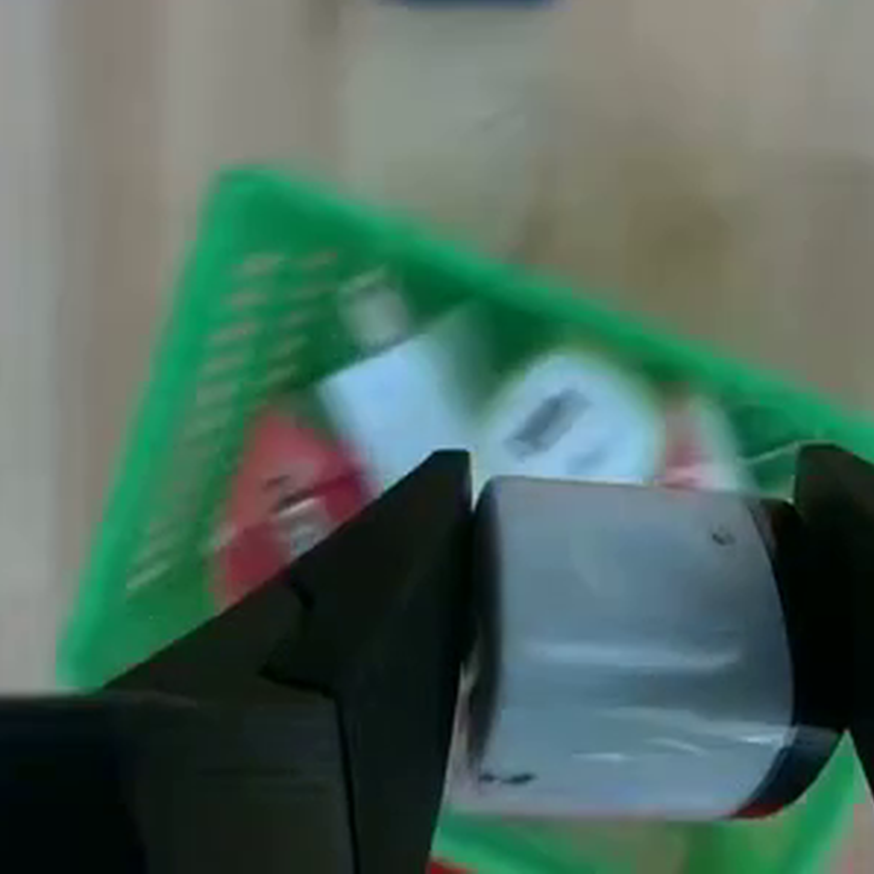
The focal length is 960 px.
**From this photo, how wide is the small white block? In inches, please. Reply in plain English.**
1.1 in wide.

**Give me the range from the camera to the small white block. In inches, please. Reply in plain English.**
That's 3.4 in.

